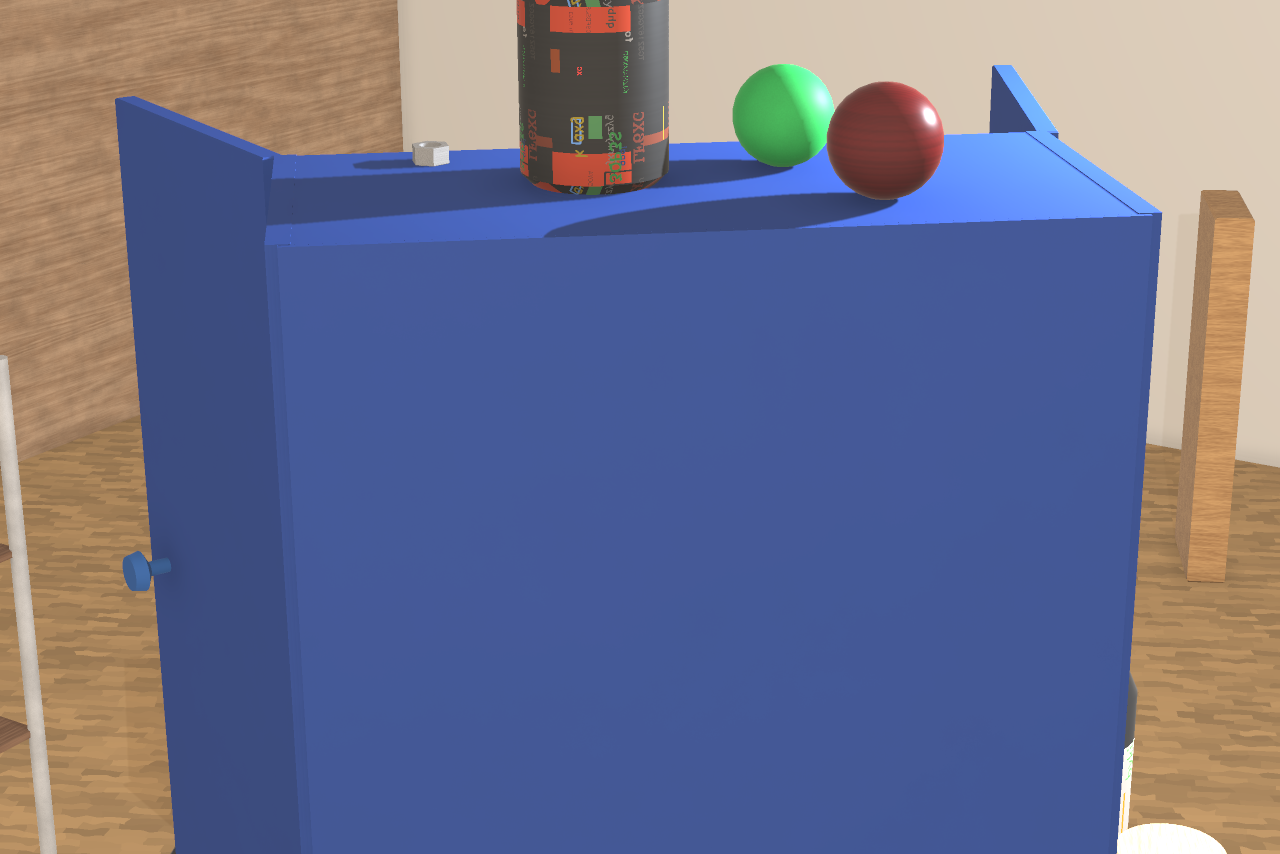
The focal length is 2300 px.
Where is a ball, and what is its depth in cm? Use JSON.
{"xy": [885, 140], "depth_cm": 117.4}
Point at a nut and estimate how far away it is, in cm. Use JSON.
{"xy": [430, 153], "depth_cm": 129.0}
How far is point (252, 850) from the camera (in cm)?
153.8
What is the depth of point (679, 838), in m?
1.260
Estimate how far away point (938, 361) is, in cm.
118.8
